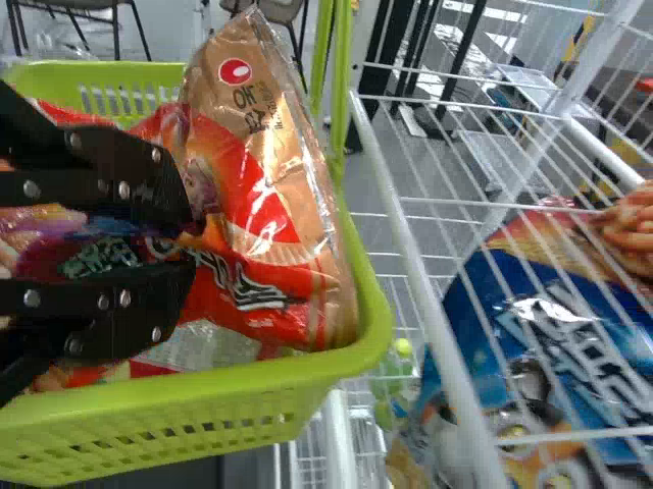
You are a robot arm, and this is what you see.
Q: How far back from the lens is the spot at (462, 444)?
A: ~12.8 in
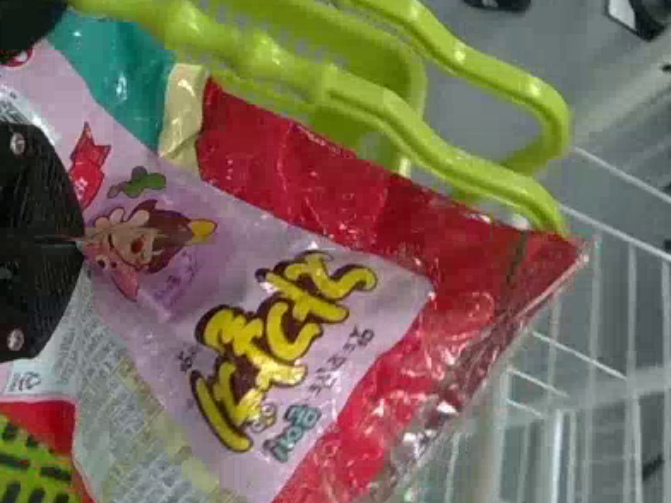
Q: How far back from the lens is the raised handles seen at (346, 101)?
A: ~6.6 in
